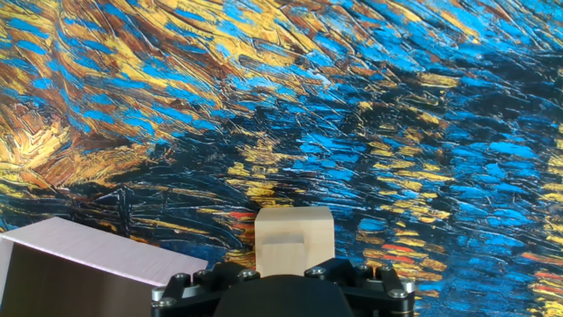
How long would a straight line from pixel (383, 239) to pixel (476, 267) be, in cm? 8.5
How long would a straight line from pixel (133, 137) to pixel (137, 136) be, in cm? 0.4
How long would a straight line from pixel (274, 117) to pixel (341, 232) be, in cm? 11.9
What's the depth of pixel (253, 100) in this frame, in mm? 350
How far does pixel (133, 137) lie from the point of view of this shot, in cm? 35.6
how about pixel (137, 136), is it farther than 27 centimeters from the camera yes
